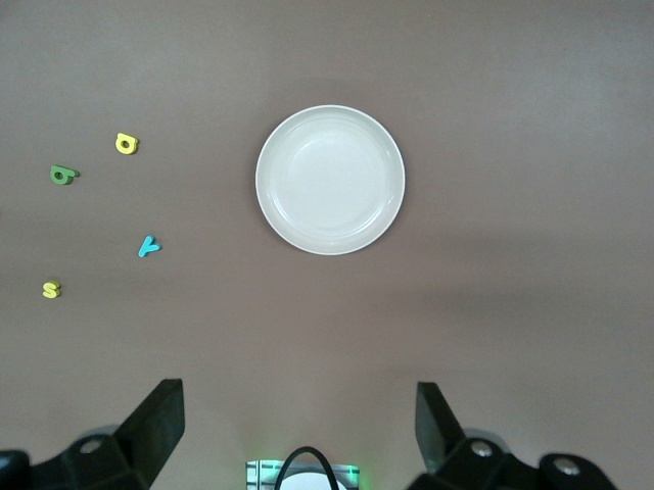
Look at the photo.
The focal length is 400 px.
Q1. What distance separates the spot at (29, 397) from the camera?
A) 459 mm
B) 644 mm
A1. B)

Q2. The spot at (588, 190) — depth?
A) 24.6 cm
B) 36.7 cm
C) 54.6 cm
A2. C)

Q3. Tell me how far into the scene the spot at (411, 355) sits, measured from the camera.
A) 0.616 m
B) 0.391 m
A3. A)

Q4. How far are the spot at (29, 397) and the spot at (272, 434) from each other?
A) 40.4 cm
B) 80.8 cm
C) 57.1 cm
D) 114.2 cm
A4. A)

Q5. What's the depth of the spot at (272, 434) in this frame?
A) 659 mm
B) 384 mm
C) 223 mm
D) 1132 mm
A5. A)

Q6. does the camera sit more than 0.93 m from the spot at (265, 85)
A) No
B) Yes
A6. A)

